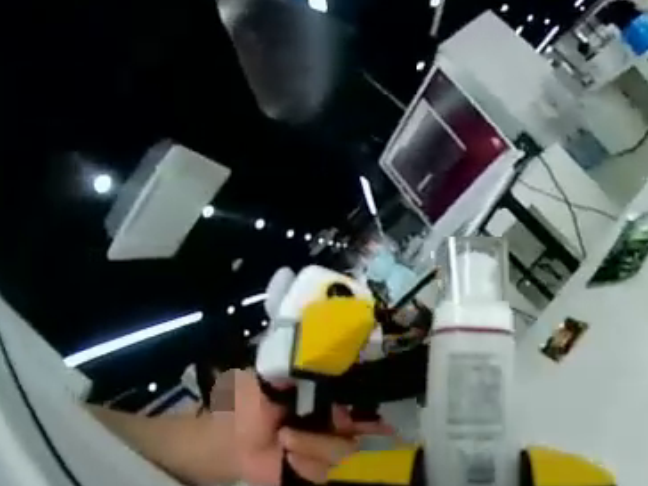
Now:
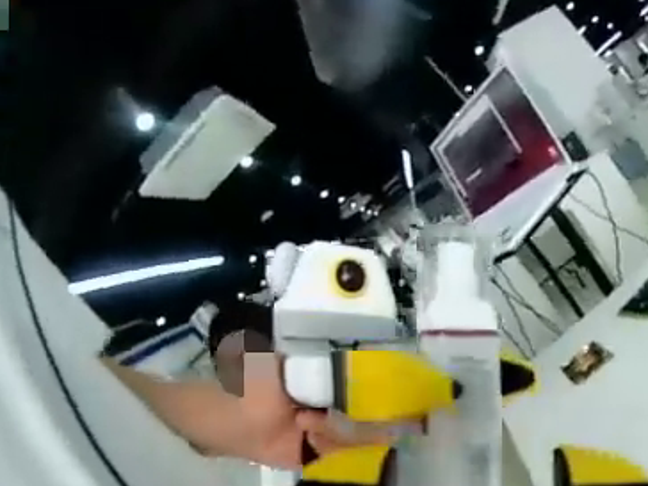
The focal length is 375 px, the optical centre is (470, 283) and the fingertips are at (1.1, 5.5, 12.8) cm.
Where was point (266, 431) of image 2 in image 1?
[251, 456]
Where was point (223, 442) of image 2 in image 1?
[208, 470]
